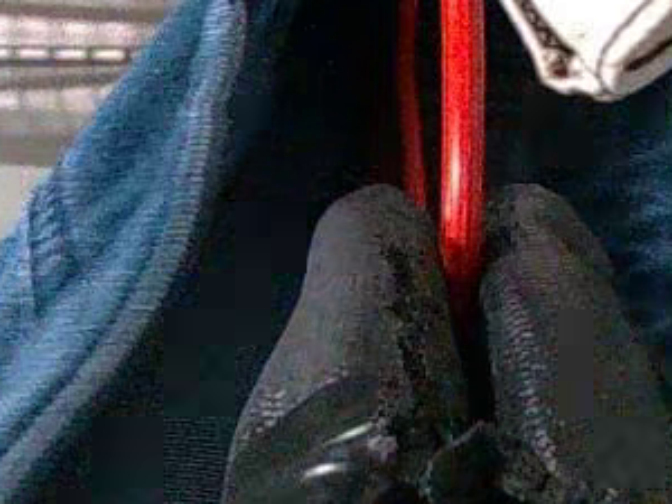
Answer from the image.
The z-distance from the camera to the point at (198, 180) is 4 in.
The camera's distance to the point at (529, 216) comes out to 3 in.
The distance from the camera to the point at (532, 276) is 3 in.
